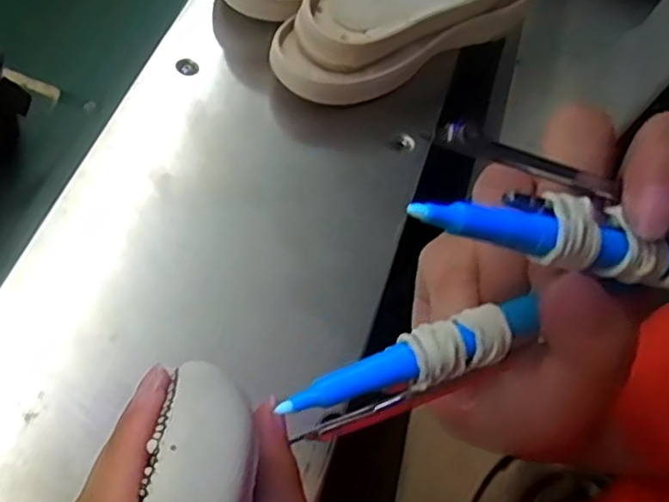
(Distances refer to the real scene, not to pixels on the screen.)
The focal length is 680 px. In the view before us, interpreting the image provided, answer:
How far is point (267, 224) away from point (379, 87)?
154 mm

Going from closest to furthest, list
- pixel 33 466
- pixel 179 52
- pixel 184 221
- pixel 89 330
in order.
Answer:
pixel 33 466
pixel 89 330
pixel 184 221
pixel 179 52

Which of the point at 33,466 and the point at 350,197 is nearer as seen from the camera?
the point at 33,466

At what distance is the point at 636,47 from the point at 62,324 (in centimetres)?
49.1

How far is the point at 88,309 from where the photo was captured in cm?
41.5

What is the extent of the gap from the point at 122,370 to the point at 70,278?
0.243 feet

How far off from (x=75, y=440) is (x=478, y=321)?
280mm

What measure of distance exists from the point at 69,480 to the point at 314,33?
1.141ft

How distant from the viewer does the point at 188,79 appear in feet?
1.711

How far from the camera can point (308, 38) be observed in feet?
1.661

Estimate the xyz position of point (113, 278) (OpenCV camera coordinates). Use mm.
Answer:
(-147, 18, 429)

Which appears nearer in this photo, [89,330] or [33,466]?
[33,466]

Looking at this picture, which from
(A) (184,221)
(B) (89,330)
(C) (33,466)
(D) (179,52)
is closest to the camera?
(C) (33,466)

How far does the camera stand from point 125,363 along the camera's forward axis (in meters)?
0.401

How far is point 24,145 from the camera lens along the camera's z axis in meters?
0.499

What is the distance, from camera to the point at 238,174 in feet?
1.613

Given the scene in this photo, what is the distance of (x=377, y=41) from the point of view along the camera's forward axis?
20.21 inches

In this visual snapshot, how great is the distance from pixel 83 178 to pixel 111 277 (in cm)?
8.2

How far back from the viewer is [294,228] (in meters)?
0.481

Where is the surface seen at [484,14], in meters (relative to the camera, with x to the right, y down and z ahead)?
(0.117, -0.193, 0.578)

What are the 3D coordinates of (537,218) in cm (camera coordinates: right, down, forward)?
(4.5, -0.8, 16.7)

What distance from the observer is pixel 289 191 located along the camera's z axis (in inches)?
19.68

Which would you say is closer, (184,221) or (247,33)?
(184,221)
